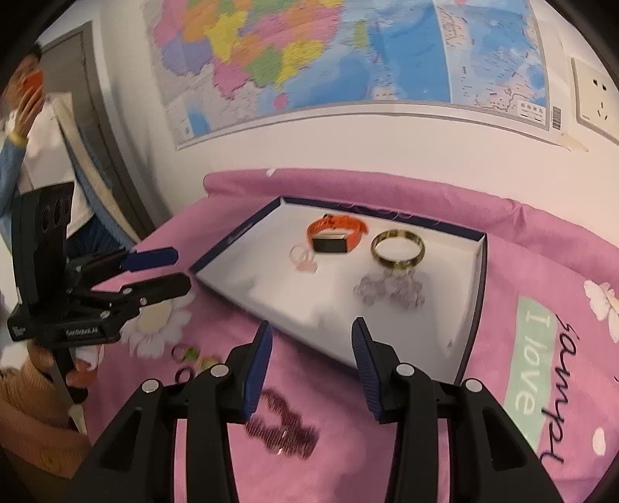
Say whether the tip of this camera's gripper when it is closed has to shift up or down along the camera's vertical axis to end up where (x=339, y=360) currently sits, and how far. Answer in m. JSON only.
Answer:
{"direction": "down", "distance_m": 0.027}

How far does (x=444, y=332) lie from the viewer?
6.78 inches

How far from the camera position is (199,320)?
24.4 centimetres

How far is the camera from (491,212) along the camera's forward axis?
236 millimetres

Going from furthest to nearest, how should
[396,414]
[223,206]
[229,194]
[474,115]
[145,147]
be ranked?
[145,147], [229,194], [223,206], [474,115], [396,414]

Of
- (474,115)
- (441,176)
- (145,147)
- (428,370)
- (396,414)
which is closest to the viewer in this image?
(396,414)

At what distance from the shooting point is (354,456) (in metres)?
0.120

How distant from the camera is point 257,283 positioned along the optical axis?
0.267 metres

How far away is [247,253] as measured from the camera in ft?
1.030

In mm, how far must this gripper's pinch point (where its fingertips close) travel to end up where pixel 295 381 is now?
71

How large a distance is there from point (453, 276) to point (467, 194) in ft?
0.426

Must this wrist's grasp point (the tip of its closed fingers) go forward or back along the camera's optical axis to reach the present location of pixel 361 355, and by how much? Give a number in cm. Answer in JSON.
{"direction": "back", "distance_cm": 3.2}

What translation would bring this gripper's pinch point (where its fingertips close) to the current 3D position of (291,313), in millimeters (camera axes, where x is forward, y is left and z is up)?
(96, 20, -8)

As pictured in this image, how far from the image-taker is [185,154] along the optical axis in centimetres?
63.7

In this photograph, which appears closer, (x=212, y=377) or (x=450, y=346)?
(x=212, y=377)

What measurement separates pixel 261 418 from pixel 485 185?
1.191ft

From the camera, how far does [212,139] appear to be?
0.509 m

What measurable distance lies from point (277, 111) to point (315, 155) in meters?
0.112

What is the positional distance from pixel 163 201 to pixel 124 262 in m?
1.110

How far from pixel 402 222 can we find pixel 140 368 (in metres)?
0.354

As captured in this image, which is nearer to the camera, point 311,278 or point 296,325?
point 296,325

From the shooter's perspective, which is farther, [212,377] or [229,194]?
[229,194]

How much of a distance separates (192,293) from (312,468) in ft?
0.814

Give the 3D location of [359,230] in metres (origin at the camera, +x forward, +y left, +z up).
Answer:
(0.274, -0.058, 0.044)

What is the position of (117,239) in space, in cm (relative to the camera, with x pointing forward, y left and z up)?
(64.2, 70.0, 10.3)

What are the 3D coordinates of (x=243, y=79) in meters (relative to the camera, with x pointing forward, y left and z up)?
(0.338, 0.131, 0.364)

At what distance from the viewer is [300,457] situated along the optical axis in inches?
4.95
